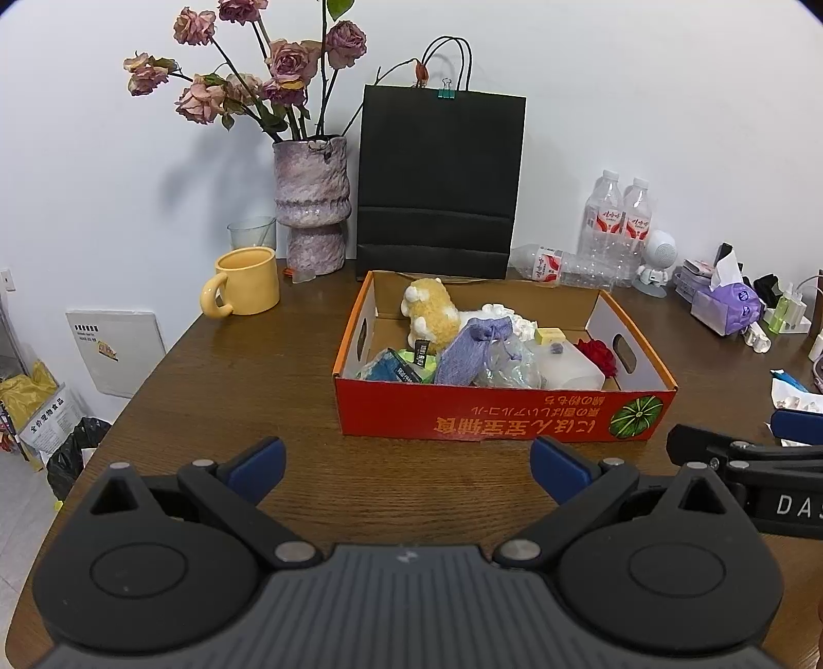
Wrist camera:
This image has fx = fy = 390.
Which way, left or right, should you tell someone standing behind the camera and facing the same way to turn so the purple pouch is straight ahead?
(1) left
(2) right
Answer: 2
As the camera sees it, on which side, right or left, is the yellow plush toy free to be touched without a sideways swipe also catching the purple pouch?
(1) right
(2) left
Answer: 2
